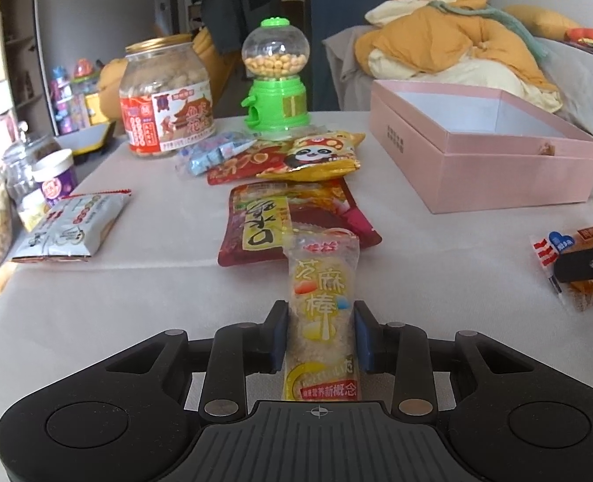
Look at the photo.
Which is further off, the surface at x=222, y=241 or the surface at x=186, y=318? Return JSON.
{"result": "surface at x=222, y=241"}
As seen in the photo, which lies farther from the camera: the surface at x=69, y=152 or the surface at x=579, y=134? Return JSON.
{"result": "surface at x=69, y=152"}
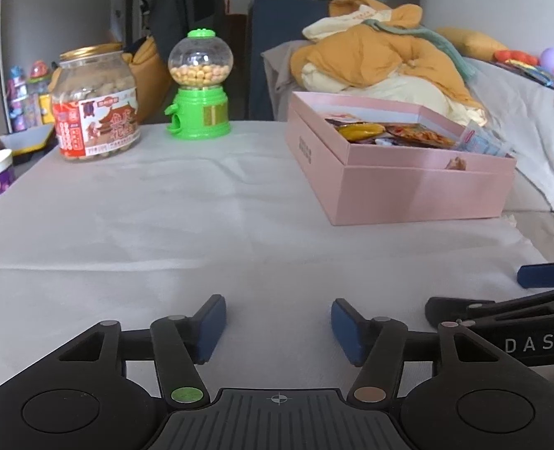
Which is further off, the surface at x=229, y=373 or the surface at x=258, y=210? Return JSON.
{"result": "surface at x=258, y=210"}
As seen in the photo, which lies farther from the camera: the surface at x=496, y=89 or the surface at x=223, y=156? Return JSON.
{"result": "surface at x=496, y=89"}
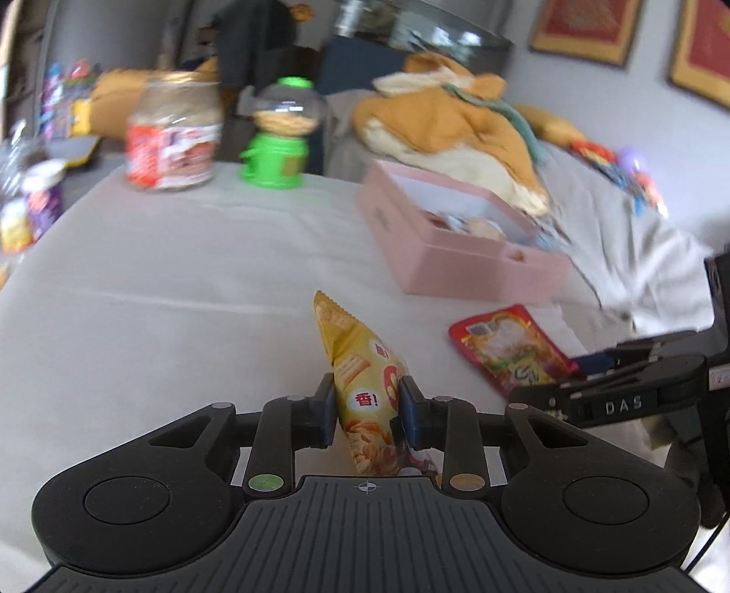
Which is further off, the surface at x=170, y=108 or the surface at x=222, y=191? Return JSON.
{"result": "surface at x=222, y=191"}
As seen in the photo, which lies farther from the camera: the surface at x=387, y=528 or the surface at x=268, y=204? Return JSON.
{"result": "surface at x=268, y=204"}
